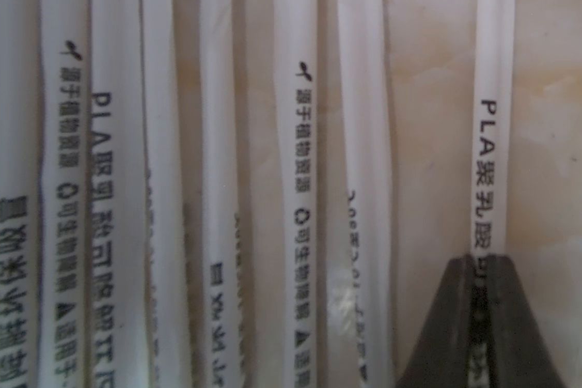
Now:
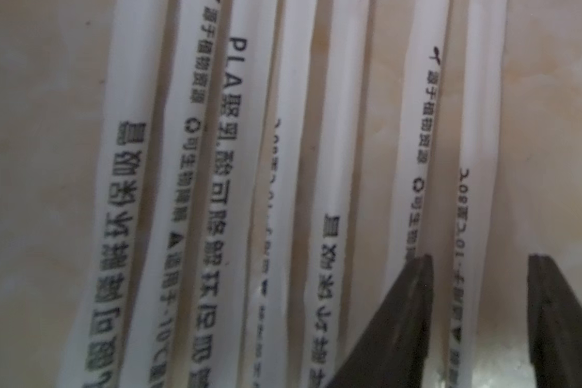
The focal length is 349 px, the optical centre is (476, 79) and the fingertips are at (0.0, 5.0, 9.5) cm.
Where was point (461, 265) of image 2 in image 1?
[359, 298]
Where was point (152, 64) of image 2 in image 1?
[24, 137]
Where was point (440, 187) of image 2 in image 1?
[331, 213]
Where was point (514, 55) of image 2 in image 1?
[401, 52]
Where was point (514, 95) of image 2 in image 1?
[406, 97]
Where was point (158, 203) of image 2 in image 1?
[45, 275]
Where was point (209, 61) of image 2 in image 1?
[77, 122]
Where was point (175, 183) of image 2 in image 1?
[55, 253]
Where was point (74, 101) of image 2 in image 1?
out of view
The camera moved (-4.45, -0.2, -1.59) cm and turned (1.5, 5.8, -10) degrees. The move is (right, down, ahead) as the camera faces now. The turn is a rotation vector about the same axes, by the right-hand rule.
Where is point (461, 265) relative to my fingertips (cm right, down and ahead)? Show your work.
Same point in image 1: (359, 298)
Lens distortion: small
With the camera's turn undone = (359, 298) rotated by (-1.5, -5.8, 10) degrees = (276, 293)
Parallax in x = 276 - 461 = -185 px
Pixels from centre = 276 - 476 = -200 px
Depth = (focal length * move right - pixels from centre * move ahead) / parallax = (349 * (-4.45) - (-200) * (-1.59)) / (-185) = (-1553.05 - 318) / (-185) = -1871.05 / (-185) = 10.1 cm
Right of the camera ~ -0.4 cm
Down from the camera ~ 5.1 cm
Offset = (right, down, depth) - fingertips = (-0.4, 5.1, 10.1) - (0.0, 5.0, 9.5) = (-0.4, 0.1, 0.6) cm
If I closed now, would that point be between the fingertips? maybe
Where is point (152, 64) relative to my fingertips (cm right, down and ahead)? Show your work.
Same point in image 1: (24, 137)
Lens distortion: small
With the camera's turn undone = (24, 137) rotated by (-1.5, -5.8, 10) degrees = (-91, 61)
Parallax in x = -91 - 152 = -243 px
Pixels from centre = -91 - 476 = -567 px
Depth = (focal length * move right - pixels from centre * move ahead) / parallax = (349 * (-4.45) - (-567) * (-1.59)) / (-243) = (-1553.05 - 901.53) / (-243) = -2454.58 / (-243) = 10.1 cm
Right of the camera = (x - centre x) * depth / focal length = (152 - 476) * 10.1 / 349 = -9.4 cm
Down from the camera = (y - centre y) * depth / focal length = (64 - 79) * 10.1 / 349 = -0.4 cm
Offset = (right, down, depth) - fingertips = (-9.4, -0.4, 10.1) - (0.0, 5.0, 9.5) = (-9.4, -5.4, 0.6) cm
If I closed now, would that point be between the fingertips? no
